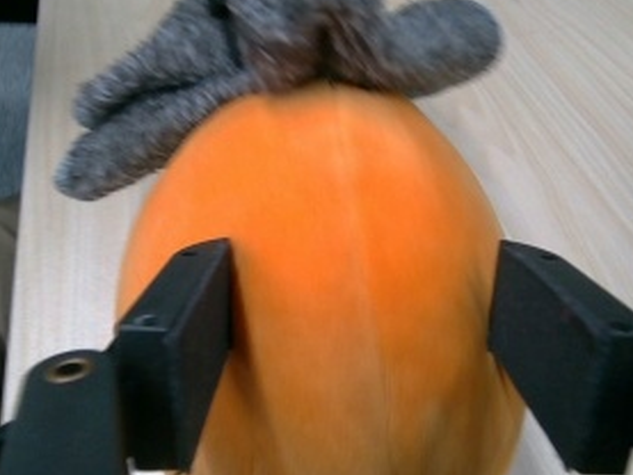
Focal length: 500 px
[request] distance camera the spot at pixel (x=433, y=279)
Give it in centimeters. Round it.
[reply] about 9 cm
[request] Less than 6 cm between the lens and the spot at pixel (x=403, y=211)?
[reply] no
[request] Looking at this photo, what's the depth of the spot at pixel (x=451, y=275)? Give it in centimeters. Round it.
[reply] about 9 cm
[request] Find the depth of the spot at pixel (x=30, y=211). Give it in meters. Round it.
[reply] about 0.24 m
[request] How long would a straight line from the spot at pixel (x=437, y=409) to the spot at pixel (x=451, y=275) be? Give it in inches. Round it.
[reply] about 1 in
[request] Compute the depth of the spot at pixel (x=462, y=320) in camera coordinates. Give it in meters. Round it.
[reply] about 0.09 m
